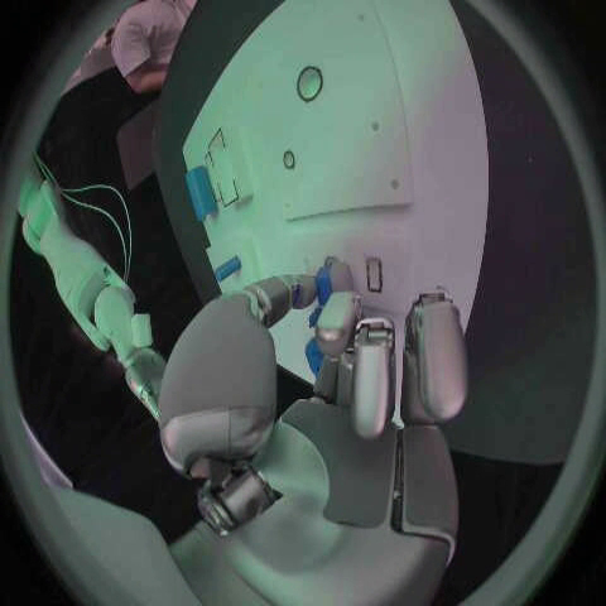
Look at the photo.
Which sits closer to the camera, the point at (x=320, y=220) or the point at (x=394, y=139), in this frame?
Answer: the point at (x=394, y=139)
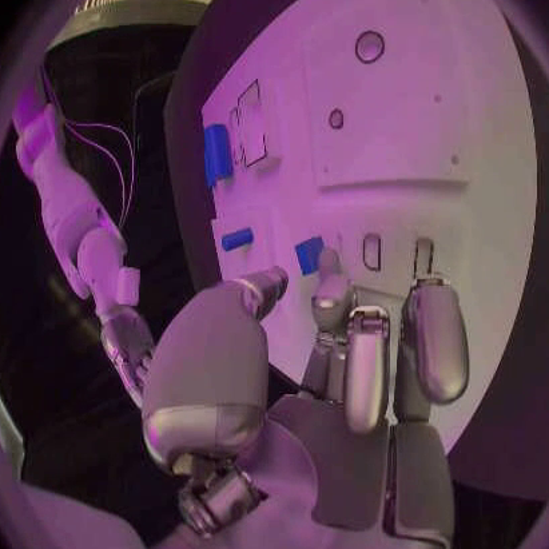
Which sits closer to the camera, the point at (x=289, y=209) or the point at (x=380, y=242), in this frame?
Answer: the point at (x=380, y=242)
